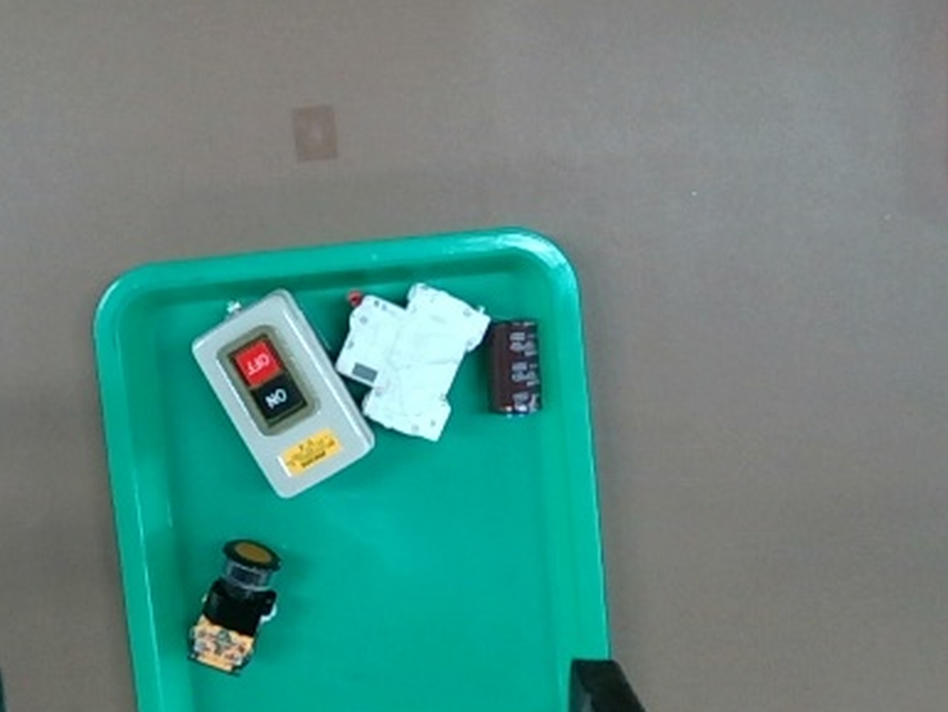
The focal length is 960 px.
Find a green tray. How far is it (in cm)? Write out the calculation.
Position in the image: (397, 705)
Edges: (122, 564), (598, 516)
Size in the image = sqrt((598 - 122)^2 + (564 - 516)^2) = 478 px
Real size: about 26.3 cm
Depth = focal length * real size / size in the image = 960 * 26.3 / 478 = 52.8 cm
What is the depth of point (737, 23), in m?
0.527
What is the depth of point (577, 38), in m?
0.529
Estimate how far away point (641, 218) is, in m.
0.536
